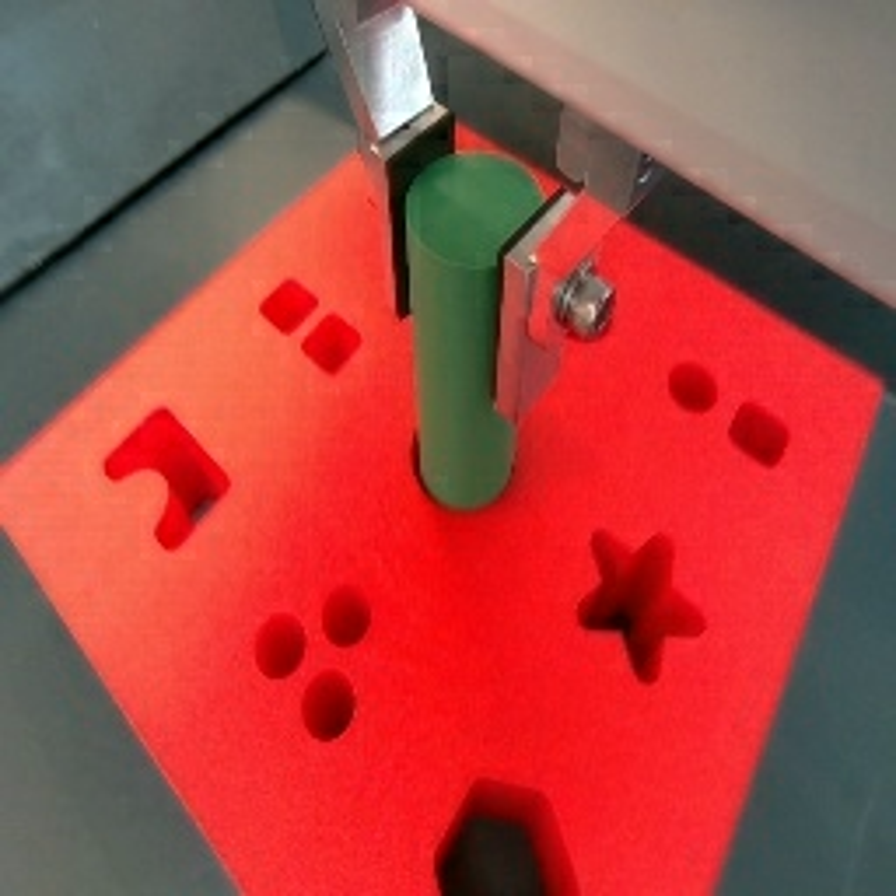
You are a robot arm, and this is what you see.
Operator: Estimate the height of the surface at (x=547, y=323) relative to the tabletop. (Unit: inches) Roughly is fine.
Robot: 5
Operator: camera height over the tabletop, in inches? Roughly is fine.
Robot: 8
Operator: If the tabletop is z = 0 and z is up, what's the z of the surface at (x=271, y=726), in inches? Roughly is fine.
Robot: 2
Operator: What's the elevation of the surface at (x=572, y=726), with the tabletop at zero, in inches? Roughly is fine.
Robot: 2
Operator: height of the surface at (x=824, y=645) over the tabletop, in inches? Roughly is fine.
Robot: 0
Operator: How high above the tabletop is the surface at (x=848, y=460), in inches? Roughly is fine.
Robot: 2
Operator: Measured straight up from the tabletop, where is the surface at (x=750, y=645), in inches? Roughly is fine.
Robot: 2
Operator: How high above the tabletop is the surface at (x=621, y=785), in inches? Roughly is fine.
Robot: 2
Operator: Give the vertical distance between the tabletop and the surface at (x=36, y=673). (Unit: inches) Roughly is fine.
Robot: 0
